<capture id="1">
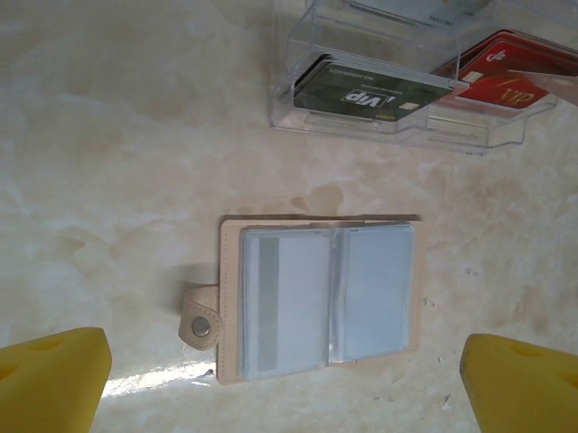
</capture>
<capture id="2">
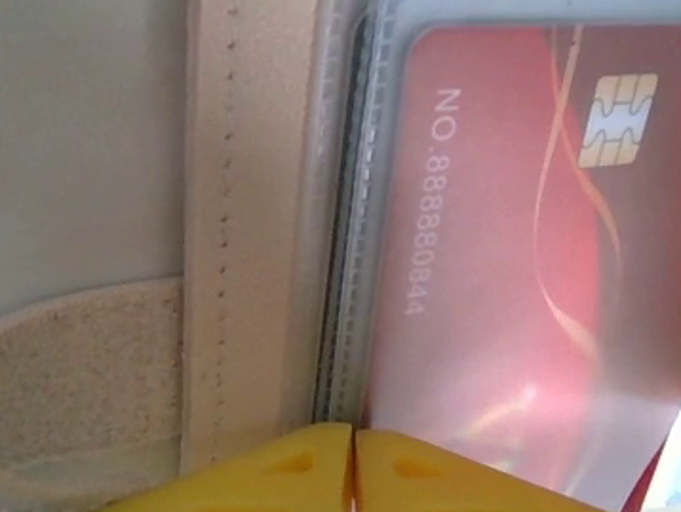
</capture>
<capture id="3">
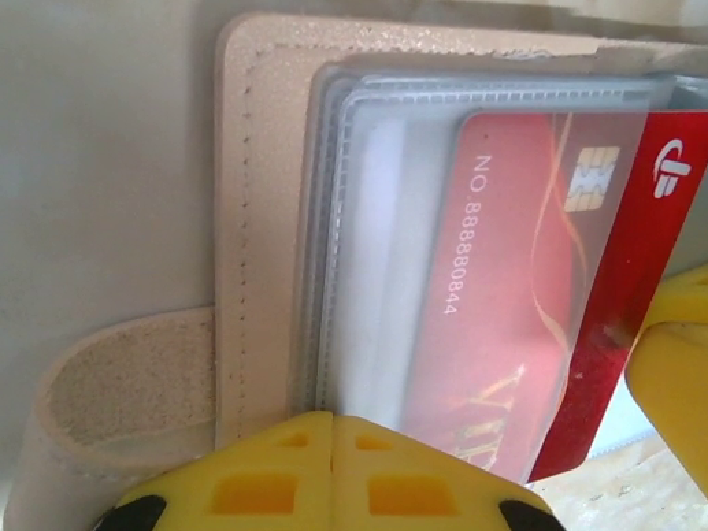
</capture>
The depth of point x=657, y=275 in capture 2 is 9.8 cm.
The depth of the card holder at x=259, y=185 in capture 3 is 7.0 cm.
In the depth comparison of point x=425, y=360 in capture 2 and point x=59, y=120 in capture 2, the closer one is point x=59, y=120 in capture 2.
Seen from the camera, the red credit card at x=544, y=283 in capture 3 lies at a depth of 9.6 cm.
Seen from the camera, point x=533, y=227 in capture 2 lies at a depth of 8.6 cm.
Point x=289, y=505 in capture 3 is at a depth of 7.2 cm.
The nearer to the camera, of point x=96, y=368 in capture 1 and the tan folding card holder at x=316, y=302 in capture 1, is point x=96, y=368 in capture 1.
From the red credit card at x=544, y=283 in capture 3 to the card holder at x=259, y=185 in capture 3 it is 5.4 cm.
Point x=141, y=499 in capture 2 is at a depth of 7.3 cm.
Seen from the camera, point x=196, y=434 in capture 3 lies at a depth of 8.7 cm.
